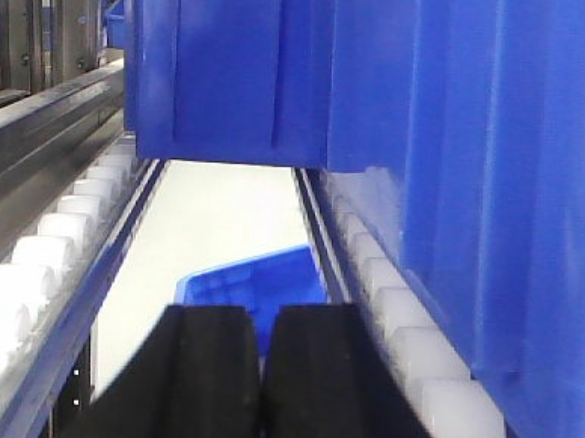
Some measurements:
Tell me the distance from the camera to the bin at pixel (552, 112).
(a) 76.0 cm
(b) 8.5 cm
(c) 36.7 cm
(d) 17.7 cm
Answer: (d)
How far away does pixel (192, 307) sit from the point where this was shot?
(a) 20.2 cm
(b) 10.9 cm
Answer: (b)
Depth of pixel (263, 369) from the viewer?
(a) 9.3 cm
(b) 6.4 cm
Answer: (a)
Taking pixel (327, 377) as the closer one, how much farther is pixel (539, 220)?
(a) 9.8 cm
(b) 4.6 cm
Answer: (a)
